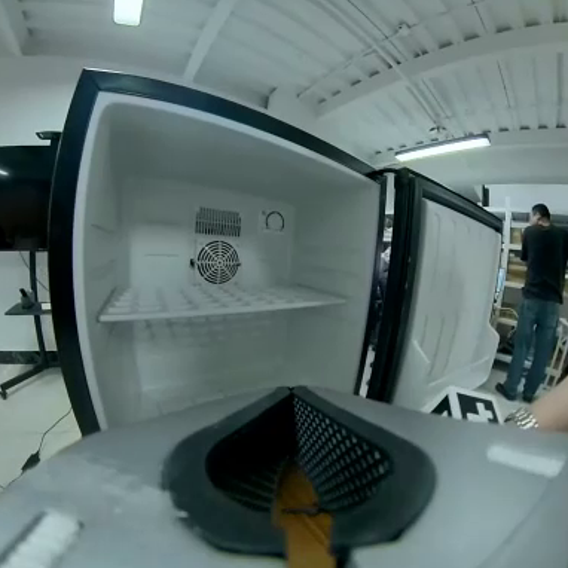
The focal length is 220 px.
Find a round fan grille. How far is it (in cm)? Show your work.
Pixel: (219, 260)
Edges: (195, 262), (238, 262)
Size in the image = 238 − 195 = 43 px
Actual size ≈ 8.1 cm
Depth = focal length × actual size / size in the image = 220 × 8.1 / 43 = 41.4 cm
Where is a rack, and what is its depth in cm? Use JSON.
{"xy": [125, 305], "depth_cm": 22.9}
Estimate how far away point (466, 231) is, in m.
0.389
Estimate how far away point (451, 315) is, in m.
0.403
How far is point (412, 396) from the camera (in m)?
0.322
